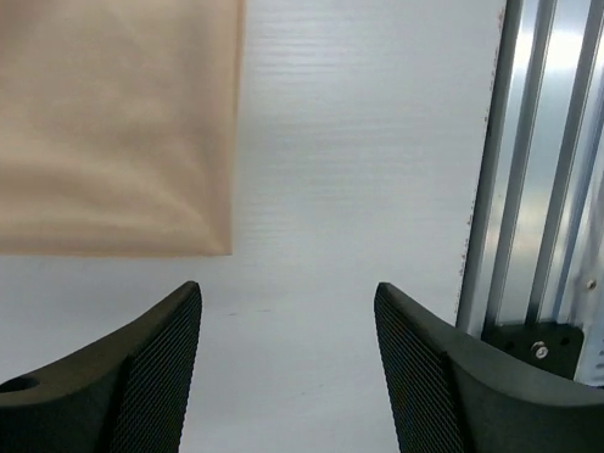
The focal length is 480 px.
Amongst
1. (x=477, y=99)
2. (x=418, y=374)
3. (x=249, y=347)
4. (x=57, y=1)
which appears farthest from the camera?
(x=249, y=347)

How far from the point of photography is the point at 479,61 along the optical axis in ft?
0.827

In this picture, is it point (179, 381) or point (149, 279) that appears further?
point (149, 279)

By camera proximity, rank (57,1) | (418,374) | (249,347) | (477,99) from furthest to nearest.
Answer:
(249,347), (477,99), (57,1), (418,374)

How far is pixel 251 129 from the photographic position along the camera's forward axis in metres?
0.243

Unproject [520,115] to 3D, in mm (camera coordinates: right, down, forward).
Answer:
(121, -62, 266)

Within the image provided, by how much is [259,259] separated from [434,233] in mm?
103

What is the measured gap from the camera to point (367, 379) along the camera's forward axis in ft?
1.016

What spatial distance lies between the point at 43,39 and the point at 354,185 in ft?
0.543

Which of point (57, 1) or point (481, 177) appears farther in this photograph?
point (481, 177)

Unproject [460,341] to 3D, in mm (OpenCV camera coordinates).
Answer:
(33, 24, 98)

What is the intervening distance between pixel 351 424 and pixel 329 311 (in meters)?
0.091

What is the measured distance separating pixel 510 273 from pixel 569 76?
119 mm

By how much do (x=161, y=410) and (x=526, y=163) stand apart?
0.248 m

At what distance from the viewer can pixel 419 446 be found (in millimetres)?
104

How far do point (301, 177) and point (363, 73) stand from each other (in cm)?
6.1

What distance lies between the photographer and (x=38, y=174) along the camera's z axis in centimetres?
23.2

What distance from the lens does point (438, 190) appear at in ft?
0.896

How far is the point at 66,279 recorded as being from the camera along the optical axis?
253 mm

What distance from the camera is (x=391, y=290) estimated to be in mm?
139

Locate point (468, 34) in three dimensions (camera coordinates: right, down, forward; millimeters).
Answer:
(85, -98, 246)

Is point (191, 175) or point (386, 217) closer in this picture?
point (191, 175)

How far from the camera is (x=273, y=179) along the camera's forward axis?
25.4cm
